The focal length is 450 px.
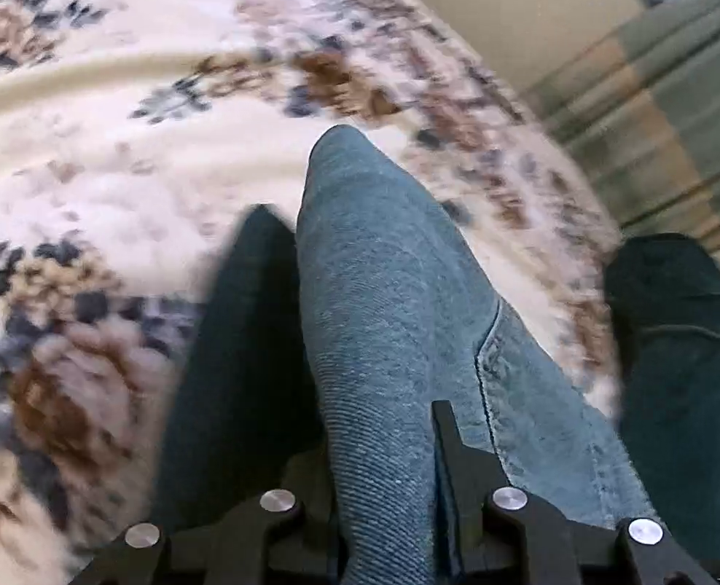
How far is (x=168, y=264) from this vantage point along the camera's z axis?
0.968 feet

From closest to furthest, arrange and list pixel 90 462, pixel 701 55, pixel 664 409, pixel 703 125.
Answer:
pixel 90 462 < pixel 664 409 < pixel 701 55 < pixel 703 125

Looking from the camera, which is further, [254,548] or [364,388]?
[364,388]

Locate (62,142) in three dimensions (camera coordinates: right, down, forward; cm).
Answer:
(-22.7, -11.3, 26.6)

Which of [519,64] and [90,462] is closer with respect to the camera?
[90,462]

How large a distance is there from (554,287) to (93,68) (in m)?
0.700

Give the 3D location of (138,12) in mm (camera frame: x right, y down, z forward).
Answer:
(-239, -295, 357)

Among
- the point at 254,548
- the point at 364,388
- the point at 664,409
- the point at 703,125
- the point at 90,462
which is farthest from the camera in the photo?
the point at 703,125

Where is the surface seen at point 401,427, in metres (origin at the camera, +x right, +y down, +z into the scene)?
(0.009, 0.029, 0.093)

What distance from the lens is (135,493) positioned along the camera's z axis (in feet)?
0.721

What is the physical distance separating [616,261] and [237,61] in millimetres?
796

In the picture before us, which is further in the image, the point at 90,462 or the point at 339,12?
the point at 339,12

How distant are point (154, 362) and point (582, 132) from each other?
1.311 m

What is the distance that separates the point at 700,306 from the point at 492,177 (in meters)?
0.444

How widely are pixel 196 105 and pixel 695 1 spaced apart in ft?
4.205

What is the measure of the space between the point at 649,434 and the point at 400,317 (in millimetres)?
639

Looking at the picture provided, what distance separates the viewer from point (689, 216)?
120.6cm

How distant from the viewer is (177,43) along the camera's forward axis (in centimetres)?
37.6

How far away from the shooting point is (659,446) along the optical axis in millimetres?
518

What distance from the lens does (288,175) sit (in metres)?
0.407

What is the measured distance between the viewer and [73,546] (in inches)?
7.10

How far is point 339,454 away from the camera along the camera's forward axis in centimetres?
8.9

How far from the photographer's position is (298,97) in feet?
1.519
